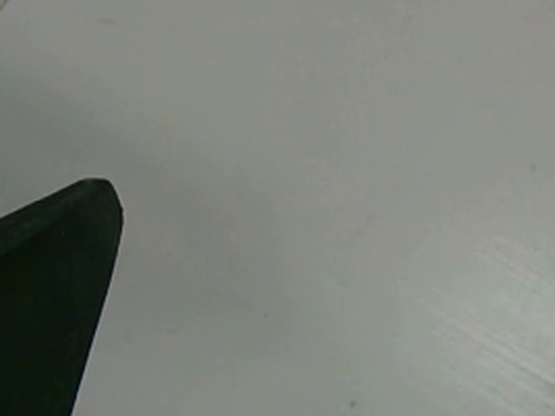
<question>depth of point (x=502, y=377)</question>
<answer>Point (x=502, y=377) sits about 41.0 cm away.</answer>
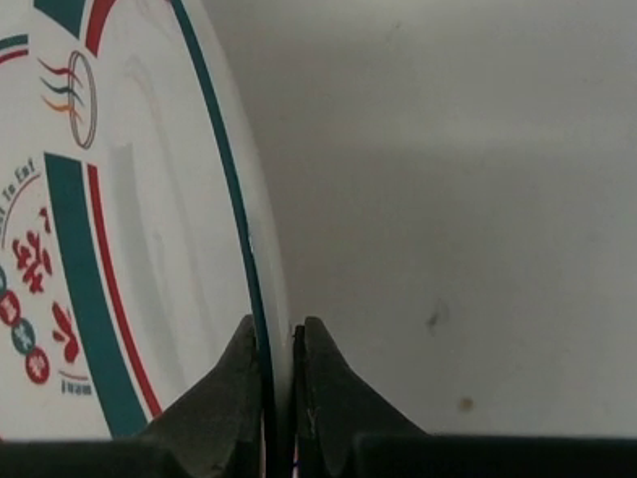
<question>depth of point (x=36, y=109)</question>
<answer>Point (x=36, y=109) sits about 25.6 cm away.</answer>
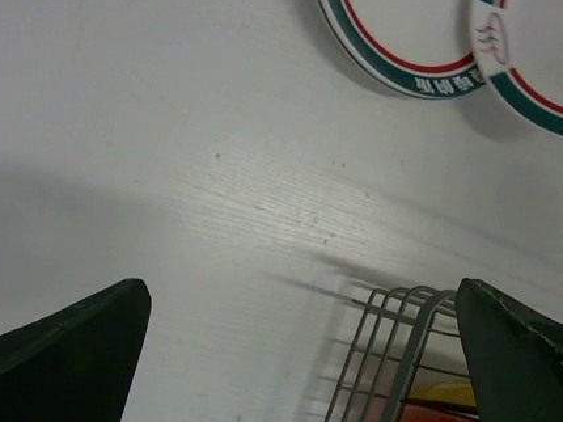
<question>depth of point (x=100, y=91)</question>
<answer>Point (x=100, y=91) sits about 32.1 cm away.</answer>
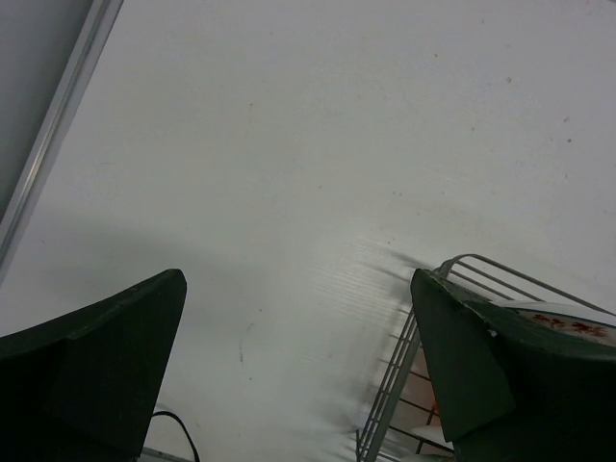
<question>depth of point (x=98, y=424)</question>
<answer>Point (x=98, y=424) sits about 8.8 cm away.</answer>
